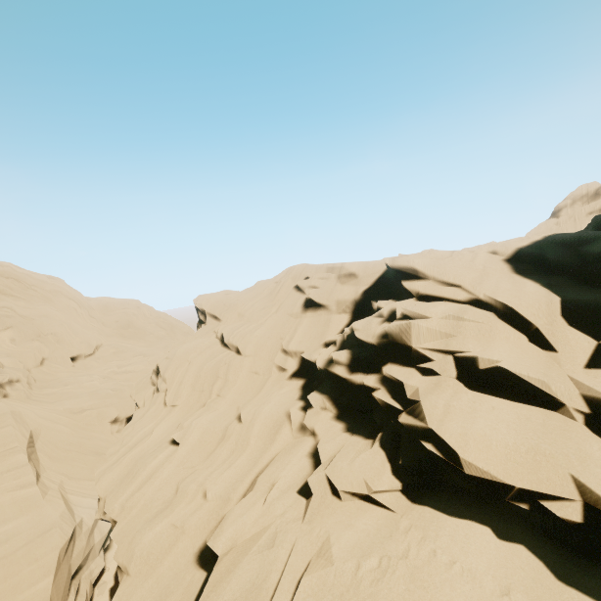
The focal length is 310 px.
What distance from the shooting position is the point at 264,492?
5274mm

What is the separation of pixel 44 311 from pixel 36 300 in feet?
7.99

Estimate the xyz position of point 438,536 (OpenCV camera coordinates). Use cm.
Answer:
(163, 281, 370)

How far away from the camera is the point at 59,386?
26.9 m

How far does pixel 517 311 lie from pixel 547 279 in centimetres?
136

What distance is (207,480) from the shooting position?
6753 mm

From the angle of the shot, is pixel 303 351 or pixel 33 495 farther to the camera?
pixel 33 495

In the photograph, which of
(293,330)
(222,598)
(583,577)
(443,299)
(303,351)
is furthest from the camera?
(293,330)

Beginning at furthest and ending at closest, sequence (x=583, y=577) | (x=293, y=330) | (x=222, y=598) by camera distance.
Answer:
(x=293, y=330) → (x=222, y=598) → (x=583, y=577)

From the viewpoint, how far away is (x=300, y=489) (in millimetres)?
5102

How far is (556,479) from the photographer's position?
326 cm

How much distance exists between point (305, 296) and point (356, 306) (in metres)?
2.65

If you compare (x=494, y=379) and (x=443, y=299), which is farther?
(x=443, y=299)

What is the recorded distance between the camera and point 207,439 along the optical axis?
8.15 meters

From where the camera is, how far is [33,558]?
13.6 m

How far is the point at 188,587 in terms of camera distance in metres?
4.99

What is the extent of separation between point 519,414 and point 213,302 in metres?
13.0

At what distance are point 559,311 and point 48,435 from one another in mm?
28205

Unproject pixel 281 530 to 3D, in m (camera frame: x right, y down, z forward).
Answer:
(-0.27, 3.29, 4.42)

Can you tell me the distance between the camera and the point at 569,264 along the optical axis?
605 centimetres

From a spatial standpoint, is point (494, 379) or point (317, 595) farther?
point (494, 379)

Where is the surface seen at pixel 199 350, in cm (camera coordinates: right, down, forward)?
(-385, 194, 1179)

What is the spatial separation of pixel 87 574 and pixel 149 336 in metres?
29.9
